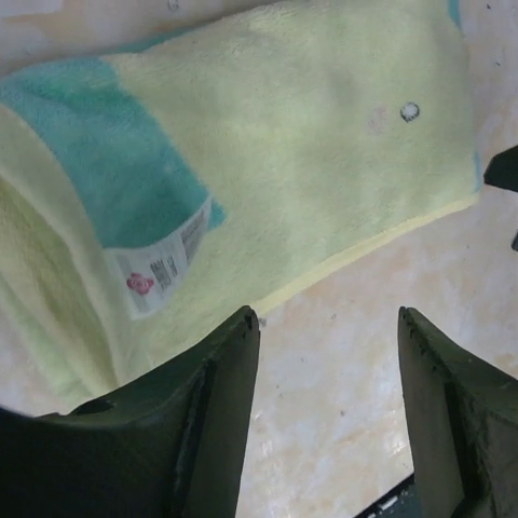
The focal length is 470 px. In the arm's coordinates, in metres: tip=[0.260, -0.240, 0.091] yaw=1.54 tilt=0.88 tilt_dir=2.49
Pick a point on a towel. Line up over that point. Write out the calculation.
Towel: at (247, 146)
Spot straight below the gripper: (226, 273)
Gap right in the image ≈ 0.011 m
Gap up in the image ≈ 0.056 m
Image right, in the arm's axes = (cos(yaw), sin(yaw)) = (cos(1.54), sin(1.54)) = (0.031, 1.000)
Image up, in the arm's axes = (-sin(yaw), cos(yaw)) = (-1.000, 0.031)
Move = gap right × image right + gap up × image up = 0.011 × (0.031, 1.000) + 0.056 × (-1.000, 0.031) = (-0.056, 0.013) m
Goal = tip + move = (0.260, -0.240) + (-0.056, 0.013) = (0.204, -0.227) m
Length of the move = √((-0.056)² + 0.013²) = 0.057 m
Already lined up (within 0.02 m)? 0.057 ≥ 0.02, so no
